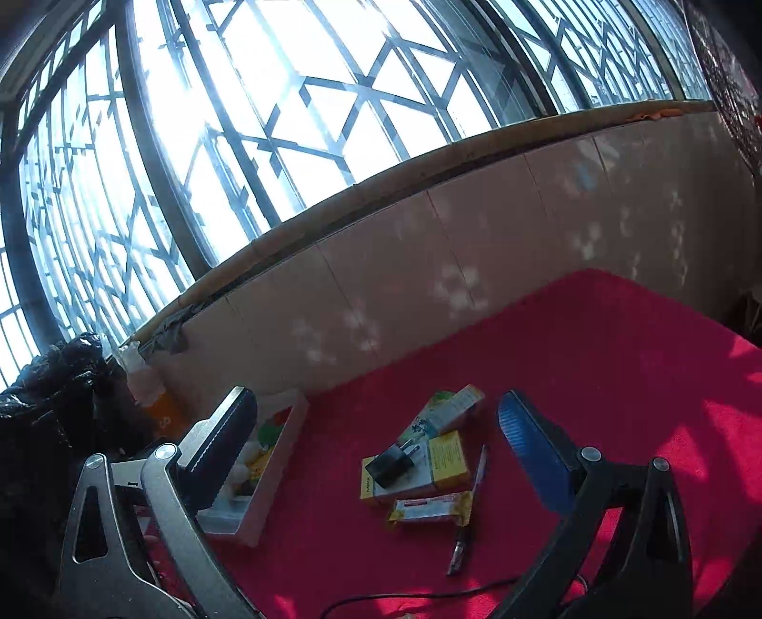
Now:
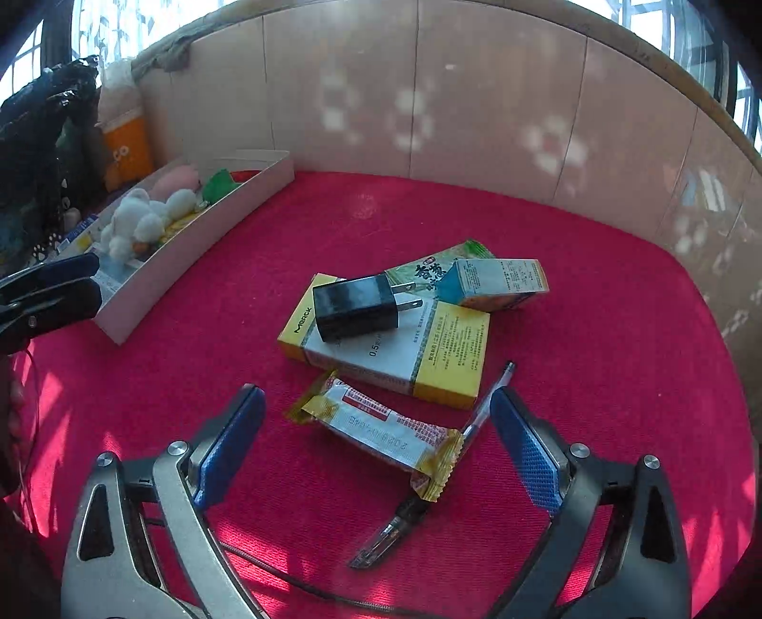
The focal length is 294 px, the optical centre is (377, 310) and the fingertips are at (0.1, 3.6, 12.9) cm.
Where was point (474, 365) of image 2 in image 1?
[459, 457]
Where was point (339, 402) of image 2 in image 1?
[403, 508]
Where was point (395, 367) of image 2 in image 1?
[422, 481]
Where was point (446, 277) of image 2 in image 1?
[426, 426]
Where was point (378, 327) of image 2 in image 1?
[406, 467]
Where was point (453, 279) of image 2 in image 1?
[430, 425]
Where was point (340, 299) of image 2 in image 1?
[381, 465]
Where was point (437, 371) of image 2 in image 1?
[442, 471]
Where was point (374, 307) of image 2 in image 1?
[398, 460]
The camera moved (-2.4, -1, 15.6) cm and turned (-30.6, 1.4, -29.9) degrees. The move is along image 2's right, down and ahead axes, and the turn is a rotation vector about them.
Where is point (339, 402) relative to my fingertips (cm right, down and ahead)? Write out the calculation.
Match in image 1: (403, 508)
Lens distortion: too large to triangulate
Estimated depth ≈ 13.4 cm
Right of the camera = (x - centre x) * depth / focal length = (339 - 377) * 13.4 / 294 = -1.7 cm
Down from the camera = (y - centre y) * depth / focal length = (402 - 310) * 13.4 / 294 = 4.2 cm
Offset = (right, down, depth) - fingertips = (-1.7, 4.2, 13.4) - (0.1, 3.6, 12.9) = (-1.8, 0.6, 0.5) cm
Would closing now pinch that exact spot? yes
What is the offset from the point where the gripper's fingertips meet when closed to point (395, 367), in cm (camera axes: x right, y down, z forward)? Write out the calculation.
Match in image 1: (422, 481)
Lens distortion: too large to triangulate
Estimated depth ≈ 15.1 cm
Right of the camera = (x - centre x) * depth / focal length = (395 - 377) * 15.1 / 294 = 0.9 cm
Down from the camera = (y - centre y) * depth / focal length = (367 - 310) * 15.1 / 294 = 2.9 cm
Offset = (right, down, depth) - fingertips = (0.9, 2.9, 15.1) - (0.1, 3.6, 12.9) = (0.8, -0.7, 2.2) cm
Would closing now pinch that exact spot? no
